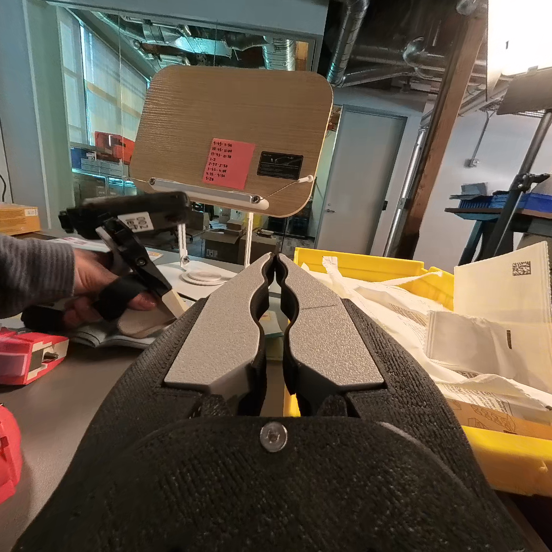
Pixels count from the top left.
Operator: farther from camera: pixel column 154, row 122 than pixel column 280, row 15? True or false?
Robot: False.
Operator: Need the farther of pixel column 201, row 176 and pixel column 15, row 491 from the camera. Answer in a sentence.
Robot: Comparing how far pixel column 201, row 176 and pixel column 15, row 491 are from the camera, the farther is pixel column 201, row 176.
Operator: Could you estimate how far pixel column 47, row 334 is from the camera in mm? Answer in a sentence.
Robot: The z-distance from the camera to pixel column 47, row 334 is 199 mm.
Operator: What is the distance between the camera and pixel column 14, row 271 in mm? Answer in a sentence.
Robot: The range from the camera to pixel column 14, row 271 is 188 mm.
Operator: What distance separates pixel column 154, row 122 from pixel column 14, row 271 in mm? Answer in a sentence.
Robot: Pixel column 14, row 271 lies at a distance from pixel column 154, row 122 of about 361 mm.
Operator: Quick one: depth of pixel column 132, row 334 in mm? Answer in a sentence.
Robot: From the viewpoint of this photo, pixel column 132, row 334 is 219 mm away.
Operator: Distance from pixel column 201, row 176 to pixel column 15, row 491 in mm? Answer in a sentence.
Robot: The Euclidean distance from pixel column 15, row 491 to pixel column 201, row 176 measures 398 mm.
